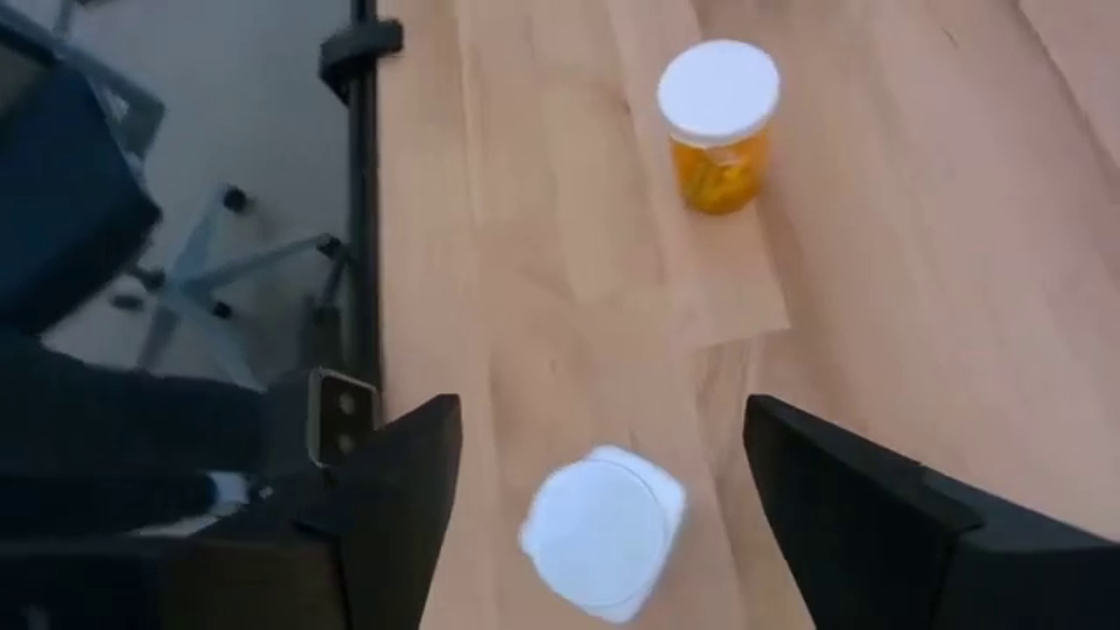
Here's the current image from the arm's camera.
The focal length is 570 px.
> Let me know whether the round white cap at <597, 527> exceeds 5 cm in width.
no
